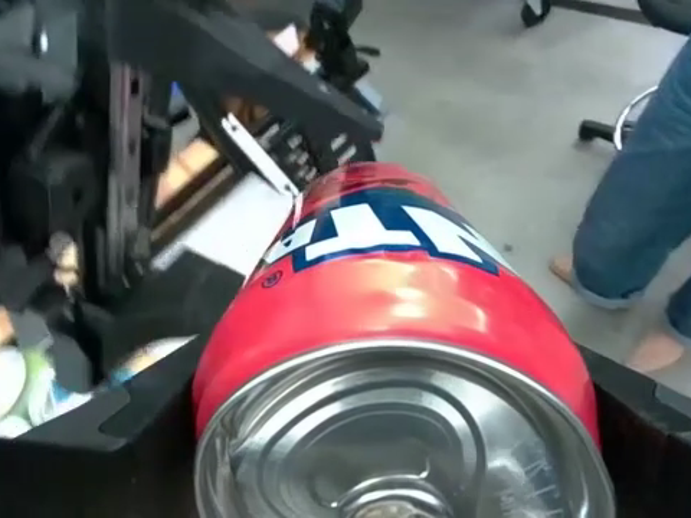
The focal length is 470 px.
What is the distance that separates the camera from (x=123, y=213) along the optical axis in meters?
0.16

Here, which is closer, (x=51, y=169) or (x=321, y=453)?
(x=321, y=453)

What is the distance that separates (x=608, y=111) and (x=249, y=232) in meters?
1.54

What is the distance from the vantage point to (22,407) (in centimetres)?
28.3

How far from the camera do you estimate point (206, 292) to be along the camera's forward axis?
186 millimetres

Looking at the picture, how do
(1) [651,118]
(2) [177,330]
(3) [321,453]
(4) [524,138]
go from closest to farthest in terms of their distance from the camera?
1. (3) [321,453]
2. (2) [177,330]
3. (1) [651,118]
4. (4) [524,138]

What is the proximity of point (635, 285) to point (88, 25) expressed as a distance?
1240mm

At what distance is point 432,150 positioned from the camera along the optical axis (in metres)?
1.80

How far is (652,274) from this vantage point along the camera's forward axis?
3.502 feet

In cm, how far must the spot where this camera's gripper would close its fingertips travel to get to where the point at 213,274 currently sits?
10.7

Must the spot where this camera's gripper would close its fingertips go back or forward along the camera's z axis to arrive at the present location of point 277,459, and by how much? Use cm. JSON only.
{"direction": "back", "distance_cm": 4.3}

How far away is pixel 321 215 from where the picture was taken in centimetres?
9.3

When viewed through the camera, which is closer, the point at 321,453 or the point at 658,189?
the point at 321,453

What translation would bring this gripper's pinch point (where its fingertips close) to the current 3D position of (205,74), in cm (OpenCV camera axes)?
(-4.2, -7.0, 1.3)

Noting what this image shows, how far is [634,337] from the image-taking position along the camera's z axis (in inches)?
49.71

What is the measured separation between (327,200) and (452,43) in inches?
89.84

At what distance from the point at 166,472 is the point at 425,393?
39mm

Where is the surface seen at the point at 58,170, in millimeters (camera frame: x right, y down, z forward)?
(-85, -26, 133)

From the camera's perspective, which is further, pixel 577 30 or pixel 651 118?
pixel 577 30

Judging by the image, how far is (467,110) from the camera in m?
1.87

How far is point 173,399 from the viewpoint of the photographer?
0.07 m

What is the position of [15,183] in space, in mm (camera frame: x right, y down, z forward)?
(-99, -23, 133)

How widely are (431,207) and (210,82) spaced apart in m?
0.07

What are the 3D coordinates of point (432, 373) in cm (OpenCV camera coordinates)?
(1.2, 1.5, 6.3)

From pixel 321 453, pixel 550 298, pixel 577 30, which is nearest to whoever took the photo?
pixel 321 453

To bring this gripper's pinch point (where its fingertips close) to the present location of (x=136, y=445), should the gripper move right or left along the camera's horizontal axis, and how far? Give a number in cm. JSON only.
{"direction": "left", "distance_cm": 3.0}
